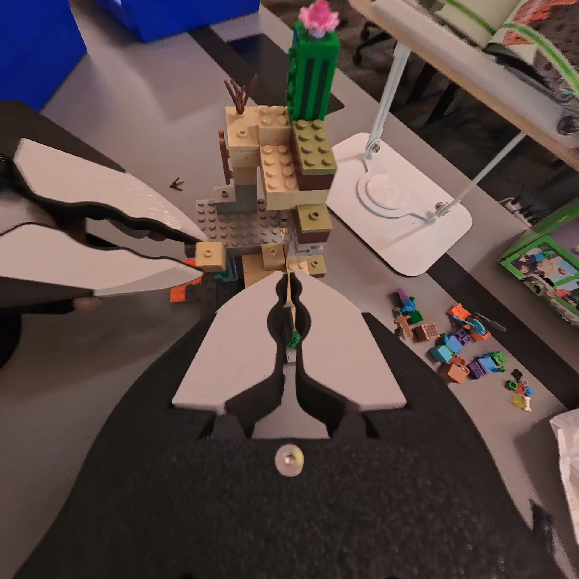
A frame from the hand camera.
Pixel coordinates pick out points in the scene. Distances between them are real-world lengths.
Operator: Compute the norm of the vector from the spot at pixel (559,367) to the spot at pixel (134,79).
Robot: Roughly 713 millimeters.
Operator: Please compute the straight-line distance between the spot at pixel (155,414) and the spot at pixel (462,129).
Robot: 2230 millimeters
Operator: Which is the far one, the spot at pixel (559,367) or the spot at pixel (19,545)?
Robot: The spot at pixel (559,367) is the farther one.
